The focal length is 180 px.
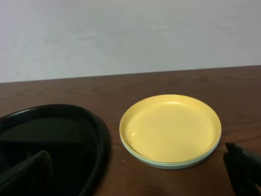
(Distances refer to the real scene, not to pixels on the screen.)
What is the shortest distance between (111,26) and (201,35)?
282 millimetres

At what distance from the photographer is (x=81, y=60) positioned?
0.628 metres

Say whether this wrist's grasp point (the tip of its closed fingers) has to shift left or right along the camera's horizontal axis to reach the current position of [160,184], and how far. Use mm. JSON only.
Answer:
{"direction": "right", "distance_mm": 43}

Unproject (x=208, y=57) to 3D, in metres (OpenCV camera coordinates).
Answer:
(0.259, -0.133, 0.574)

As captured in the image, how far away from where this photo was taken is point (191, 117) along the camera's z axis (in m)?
0.368

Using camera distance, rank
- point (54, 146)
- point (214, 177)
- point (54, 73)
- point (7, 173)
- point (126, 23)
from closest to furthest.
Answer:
1. point (7, 173)
2. point (214, 177)
3. point (54, 146)
4. point (126, 23)
5. point (54, 73)

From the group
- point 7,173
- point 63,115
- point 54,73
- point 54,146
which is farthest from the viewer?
point 54,73

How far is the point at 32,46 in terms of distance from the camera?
0.624 m

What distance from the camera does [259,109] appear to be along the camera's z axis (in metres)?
0.374

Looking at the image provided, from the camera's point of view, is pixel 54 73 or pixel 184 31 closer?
pixel 184 31

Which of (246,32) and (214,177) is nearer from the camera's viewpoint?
(214,177)

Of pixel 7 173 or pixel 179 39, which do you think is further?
pixel 179 39

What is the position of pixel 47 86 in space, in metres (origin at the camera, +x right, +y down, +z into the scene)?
(-0.296, -0.040, 0.633)

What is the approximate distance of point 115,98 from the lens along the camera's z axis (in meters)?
0.494

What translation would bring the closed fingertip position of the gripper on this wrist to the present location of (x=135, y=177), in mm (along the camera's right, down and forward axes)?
(7, 91, 181)

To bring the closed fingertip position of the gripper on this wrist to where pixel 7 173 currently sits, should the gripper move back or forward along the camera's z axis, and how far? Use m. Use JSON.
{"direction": "back", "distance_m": 0.025}

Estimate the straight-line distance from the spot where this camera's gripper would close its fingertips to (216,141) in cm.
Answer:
23.7

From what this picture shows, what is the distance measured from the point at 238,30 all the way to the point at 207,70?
14.6 cm

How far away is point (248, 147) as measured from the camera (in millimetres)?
293

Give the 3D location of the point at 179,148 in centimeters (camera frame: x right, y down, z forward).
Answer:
(8.5, 8.9, 30.8)

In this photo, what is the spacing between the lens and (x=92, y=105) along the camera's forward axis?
485 mm

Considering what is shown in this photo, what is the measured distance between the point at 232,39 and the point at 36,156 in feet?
2.011

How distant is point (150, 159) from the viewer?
0.279 m

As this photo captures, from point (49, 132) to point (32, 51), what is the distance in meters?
0.377

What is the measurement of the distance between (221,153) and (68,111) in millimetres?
348

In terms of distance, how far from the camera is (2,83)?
0.725 m

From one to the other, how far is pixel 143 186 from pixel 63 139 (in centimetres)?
20.2
